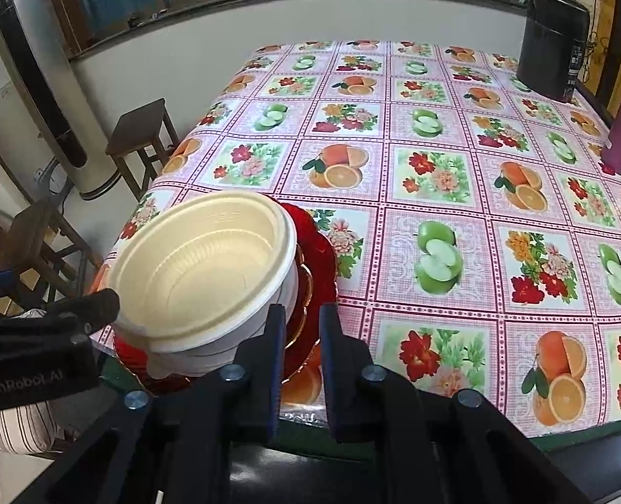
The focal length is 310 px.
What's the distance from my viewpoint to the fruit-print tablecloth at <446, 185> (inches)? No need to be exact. Approximately 13 inches
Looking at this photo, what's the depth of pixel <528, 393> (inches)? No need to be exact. Approximately 8 inches
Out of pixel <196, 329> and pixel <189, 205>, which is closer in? Pixel <196, 329>
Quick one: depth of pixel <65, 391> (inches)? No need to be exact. Approximately 3 inches
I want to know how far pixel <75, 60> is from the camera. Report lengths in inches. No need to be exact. Approximately 49 inches
